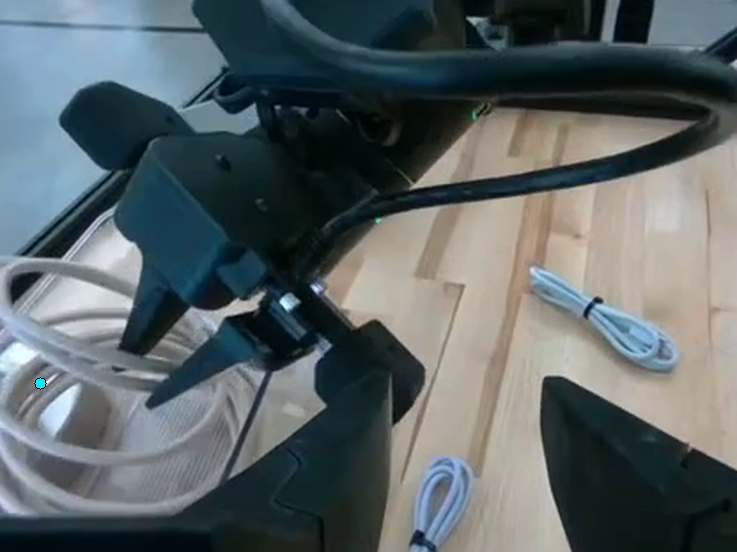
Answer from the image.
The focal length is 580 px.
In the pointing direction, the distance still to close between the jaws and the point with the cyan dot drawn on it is 216 mm.
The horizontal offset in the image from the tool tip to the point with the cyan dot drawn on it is 243 mm left.
